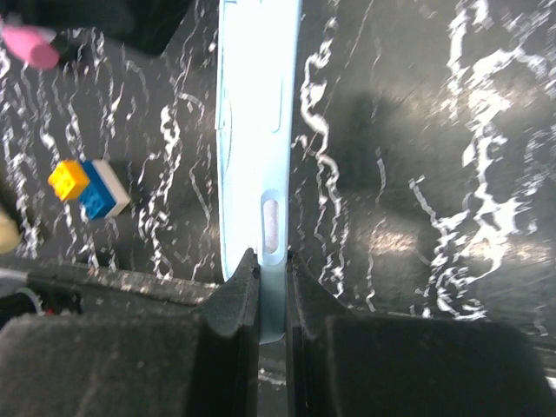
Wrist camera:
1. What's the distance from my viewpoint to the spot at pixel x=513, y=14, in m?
~0.243 m
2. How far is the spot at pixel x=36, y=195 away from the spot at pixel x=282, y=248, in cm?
~52.5 cm
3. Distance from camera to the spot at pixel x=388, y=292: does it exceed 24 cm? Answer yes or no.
Yes
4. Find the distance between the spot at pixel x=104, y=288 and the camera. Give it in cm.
~47.1 cm
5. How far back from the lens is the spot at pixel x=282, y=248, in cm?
~11.5 cm
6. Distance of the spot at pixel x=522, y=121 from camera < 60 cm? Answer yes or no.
Yes
